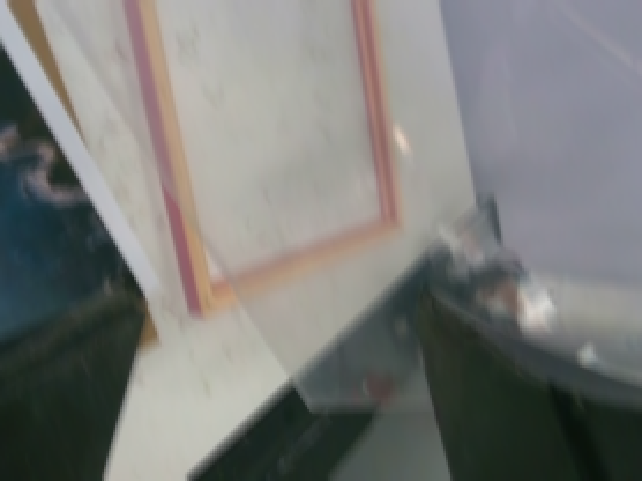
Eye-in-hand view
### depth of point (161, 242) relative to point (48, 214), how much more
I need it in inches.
Roughly 2.8 inches.

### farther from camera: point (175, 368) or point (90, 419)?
Point (175, 368).

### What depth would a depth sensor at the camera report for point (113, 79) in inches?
Roughly 13.6 inches.

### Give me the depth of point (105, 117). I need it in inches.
Roughly 13.8 inches.

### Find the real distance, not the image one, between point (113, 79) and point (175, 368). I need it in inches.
Roughly 9.4 inches.

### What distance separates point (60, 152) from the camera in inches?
Roughly 12.6 inches.

